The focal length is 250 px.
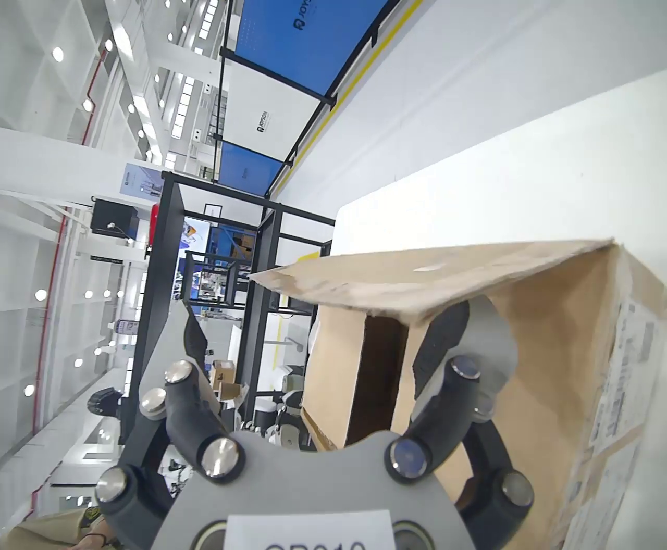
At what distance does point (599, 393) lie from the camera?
10.3 centimetres

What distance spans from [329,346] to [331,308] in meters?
0.051

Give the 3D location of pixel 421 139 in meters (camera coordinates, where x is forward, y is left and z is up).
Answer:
(1.422, -0.537, 0.778)

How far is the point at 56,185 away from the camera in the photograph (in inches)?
103.85

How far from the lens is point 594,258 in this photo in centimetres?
11.1

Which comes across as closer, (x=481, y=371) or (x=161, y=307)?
(x=481, y=371)

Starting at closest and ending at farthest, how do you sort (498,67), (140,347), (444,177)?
(444,177) < (140,347) < (498,67)

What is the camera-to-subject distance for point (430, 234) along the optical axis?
42.1 centimetres

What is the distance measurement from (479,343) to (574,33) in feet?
4.528

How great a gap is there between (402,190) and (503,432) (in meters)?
0.458

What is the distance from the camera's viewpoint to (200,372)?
3.28 inches

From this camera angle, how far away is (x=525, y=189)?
28.7 centimetres

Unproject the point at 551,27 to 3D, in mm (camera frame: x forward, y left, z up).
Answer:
(823, -857, 952)

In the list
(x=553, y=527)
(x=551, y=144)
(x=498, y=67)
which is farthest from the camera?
(x=498, y=67)

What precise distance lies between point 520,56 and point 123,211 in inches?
150.60

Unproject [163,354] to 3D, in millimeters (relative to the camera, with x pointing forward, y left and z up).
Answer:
(90, 59, -29)

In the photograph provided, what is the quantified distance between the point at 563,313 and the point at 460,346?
84mm

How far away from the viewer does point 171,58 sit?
153.75 inches

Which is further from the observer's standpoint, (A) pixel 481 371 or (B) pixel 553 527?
(B) pixel 553 527

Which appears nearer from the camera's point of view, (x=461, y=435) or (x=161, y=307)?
(x=461, y=435)

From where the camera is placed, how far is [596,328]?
0.105 meters

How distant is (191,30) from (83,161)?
3.636 metres

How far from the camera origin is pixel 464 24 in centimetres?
124.4
